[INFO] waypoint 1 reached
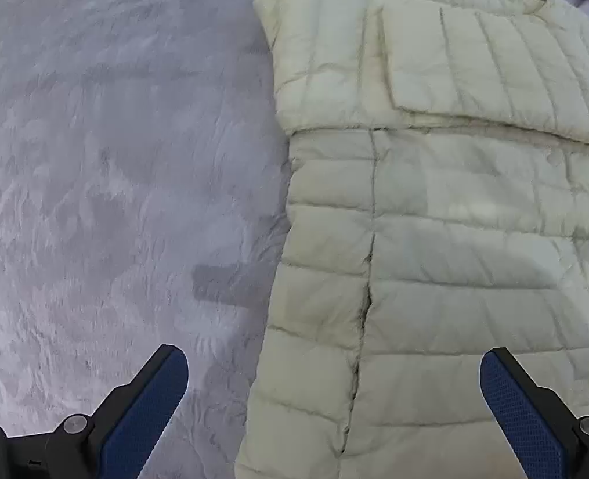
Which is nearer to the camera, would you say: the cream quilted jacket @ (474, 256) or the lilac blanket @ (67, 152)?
cream quilted jacket
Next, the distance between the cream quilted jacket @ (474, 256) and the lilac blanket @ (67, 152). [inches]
13.6
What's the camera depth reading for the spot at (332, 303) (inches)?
7.8
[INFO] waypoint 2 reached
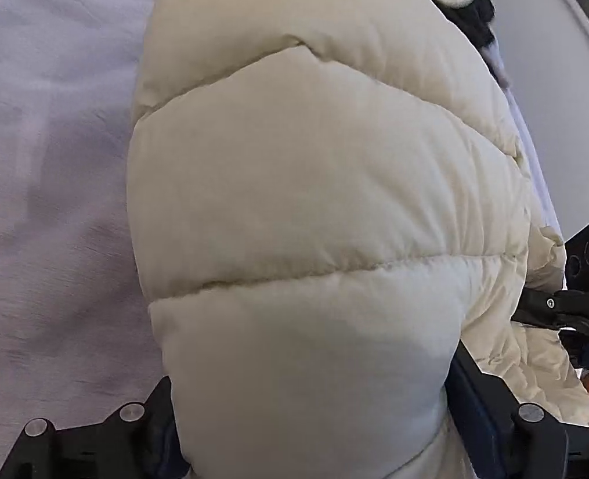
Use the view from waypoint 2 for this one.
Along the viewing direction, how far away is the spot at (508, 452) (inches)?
2.4
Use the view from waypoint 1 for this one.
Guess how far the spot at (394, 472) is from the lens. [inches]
6.4
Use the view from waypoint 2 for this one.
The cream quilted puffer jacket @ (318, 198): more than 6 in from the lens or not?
no
